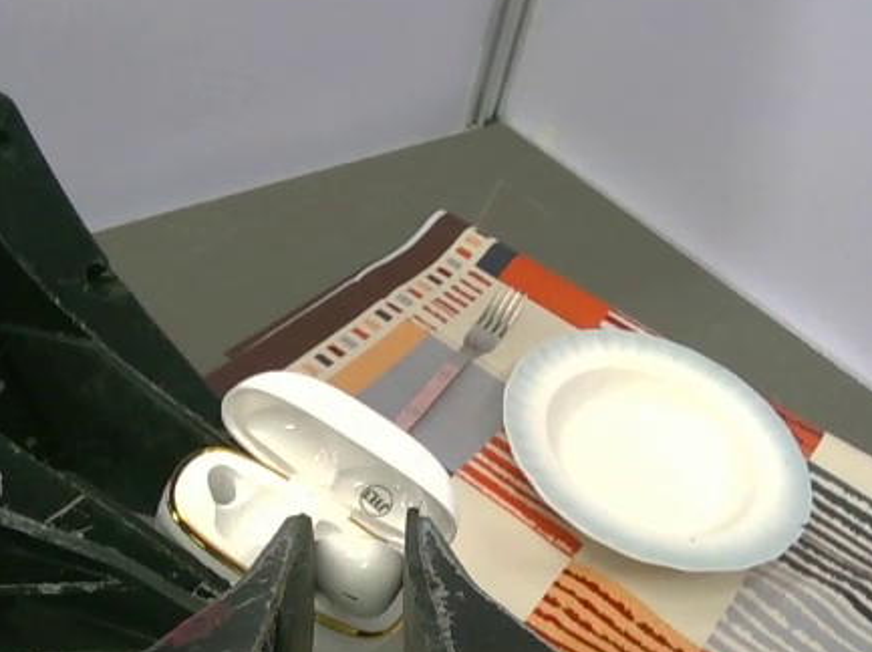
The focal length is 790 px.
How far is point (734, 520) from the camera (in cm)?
50.0
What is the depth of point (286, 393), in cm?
15.2
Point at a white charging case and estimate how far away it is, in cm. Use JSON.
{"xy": [327, 459], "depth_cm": 15.7}
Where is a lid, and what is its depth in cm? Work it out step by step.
Pixel: (291, 419)
Opposite edges: (239, 385), (456, 525)
Size in pixels = sqrt((456 - 239)^2 + (525 - 385)^2) = 258 px
Physical size: about 5.0 cm
Distance from the camera = focal length * physical size / size in pixels = 790 * 5.0 / 258 = 15.3 cm
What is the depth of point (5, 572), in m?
0.16
